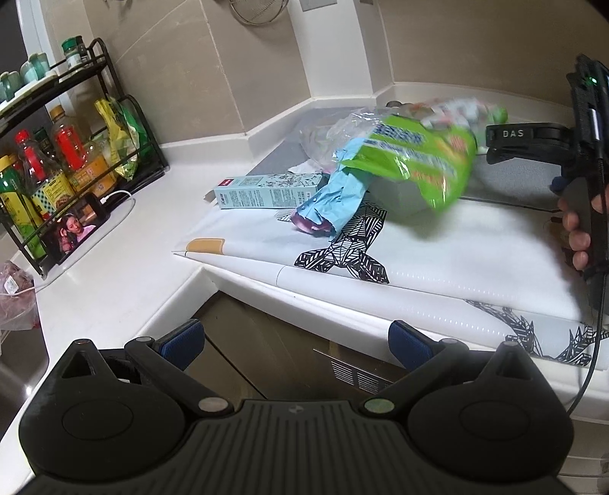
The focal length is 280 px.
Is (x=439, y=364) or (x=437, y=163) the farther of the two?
(x=437, y=163)

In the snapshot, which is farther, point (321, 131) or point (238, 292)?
point (321, 131)

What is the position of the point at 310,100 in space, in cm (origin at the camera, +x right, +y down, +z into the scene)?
(1.5, -35.2, 57.7)

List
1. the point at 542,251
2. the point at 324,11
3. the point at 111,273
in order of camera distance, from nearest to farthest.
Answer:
the point at 542,251 < the point at 111,273 < the point at 324,11

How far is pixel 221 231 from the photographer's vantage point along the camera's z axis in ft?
1.045

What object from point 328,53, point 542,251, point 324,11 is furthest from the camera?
point 328,53

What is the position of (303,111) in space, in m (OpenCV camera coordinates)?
(0.000, -0.311, 0.558)

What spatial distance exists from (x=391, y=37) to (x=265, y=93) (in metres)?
0.350

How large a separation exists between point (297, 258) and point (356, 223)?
0.067 m

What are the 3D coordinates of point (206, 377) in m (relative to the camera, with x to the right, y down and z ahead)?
(-0.126, 0.156, 0.338)

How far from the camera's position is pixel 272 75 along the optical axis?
47.7 centimetres

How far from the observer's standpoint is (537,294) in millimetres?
167

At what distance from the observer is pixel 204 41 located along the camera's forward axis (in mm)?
365

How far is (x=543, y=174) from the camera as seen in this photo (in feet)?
0.918

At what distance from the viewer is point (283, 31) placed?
1.508 feet

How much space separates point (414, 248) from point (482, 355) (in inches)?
6.05

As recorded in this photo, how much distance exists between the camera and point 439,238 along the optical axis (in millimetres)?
234

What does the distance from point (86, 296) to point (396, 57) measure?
0.791m

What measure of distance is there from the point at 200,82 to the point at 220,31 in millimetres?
110

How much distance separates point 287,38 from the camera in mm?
474

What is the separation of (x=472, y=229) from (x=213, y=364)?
0.341 meters

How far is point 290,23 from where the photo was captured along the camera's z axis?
46.3cm

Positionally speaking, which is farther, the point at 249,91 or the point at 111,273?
the point at 249,91
